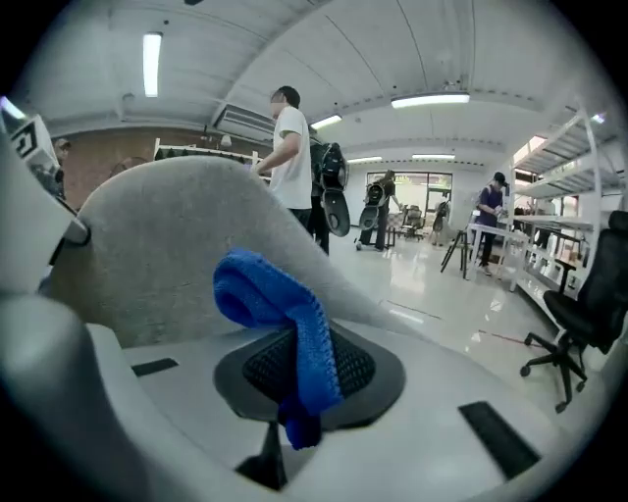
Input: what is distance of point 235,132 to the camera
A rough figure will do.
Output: Depth: 2.77 meters.
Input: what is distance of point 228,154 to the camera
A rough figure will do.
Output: Depth: 2.46 meters.
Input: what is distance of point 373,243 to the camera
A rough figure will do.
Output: Depth: 2.97 meters.
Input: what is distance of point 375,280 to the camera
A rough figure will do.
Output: Depth: 1.61 meters.
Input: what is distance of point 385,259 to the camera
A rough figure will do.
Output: Depth: 2.33 meters.
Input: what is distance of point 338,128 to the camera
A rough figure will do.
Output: Depth: 3.20 meters.
